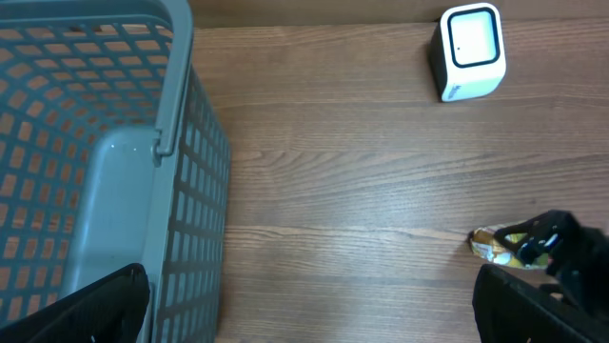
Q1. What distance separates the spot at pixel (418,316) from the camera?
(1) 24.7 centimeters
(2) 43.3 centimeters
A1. (2)

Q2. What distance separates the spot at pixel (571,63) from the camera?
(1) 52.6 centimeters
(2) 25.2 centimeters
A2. (1)

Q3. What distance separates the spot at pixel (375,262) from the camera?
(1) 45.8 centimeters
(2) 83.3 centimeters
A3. (1)

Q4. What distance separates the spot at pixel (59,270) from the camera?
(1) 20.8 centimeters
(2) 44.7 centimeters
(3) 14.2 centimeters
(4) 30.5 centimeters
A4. (2)

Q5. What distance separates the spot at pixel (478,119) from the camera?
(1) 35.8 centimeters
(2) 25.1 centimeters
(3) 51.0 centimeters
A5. (3)

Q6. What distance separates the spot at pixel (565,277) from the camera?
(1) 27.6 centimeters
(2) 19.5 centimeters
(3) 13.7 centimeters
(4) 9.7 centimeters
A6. (1)

